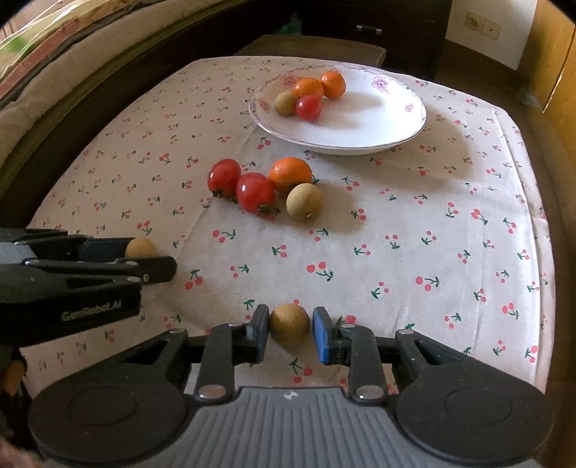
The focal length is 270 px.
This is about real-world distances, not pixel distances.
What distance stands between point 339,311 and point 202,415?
0.14m

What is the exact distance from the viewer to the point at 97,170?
10.48 inches

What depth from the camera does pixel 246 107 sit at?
30.2 centimetres

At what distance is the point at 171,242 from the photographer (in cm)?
21.1

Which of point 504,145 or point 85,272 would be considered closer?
point 85,272

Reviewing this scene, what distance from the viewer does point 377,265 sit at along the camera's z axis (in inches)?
7.46

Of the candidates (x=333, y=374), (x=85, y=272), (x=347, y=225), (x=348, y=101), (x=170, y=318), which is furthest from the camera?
(x=348, y=101)

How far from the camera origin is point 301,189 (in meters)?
0.20

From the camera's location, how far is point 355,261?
193 mm

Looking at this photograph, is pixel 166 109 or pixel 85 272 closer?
pixel 85 272

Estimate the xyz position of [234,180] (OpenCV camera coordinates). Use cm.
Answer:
(-4.7, -5.8, 21.5)

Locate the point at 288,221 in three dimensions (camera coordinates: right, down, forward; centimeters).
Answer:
(-0.2, -2.2, 21.3)

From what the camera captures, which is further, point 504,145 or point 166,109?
point 166,109

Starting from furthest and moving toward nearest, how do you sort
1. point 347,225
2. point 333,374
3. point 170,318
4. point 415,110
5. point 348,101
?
point 348,101
point 415,110
point 347,225
point 170,318
point 333,374

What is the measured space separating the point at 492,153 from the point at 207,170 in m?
0.33

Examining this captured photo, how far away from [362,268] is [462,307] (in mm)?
84

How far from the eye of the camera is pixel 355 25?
71.2cm

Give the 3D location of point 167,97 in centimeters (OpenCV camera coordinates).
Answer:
(-19.1, -23.5, 33.5)

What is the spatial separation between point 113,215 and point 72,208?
0.268ft

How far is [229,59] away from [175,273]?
41.6 centimetres

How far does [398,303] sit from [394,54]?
1026mm

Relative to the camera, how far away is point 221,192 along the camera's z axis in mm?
215

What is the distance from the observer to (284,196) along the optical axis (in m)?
0.23
